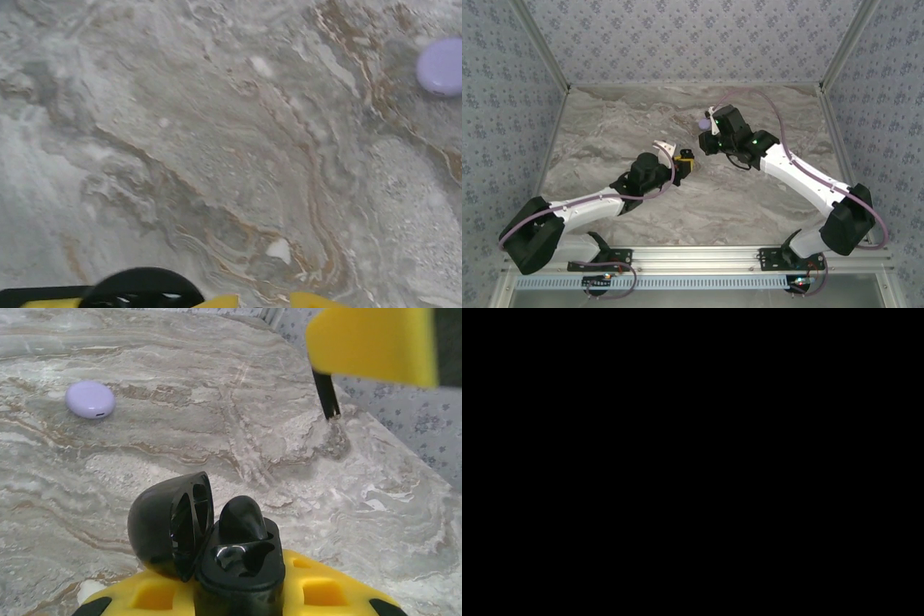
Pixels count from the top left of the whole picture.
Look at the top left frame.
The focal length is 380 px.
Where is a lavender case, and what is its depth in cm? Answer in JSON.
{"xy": [449, 66], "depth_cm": 29.7}
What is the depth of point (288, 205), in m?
0.32
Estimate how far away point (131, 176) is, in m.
0.38
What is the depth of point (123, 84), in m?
0.42
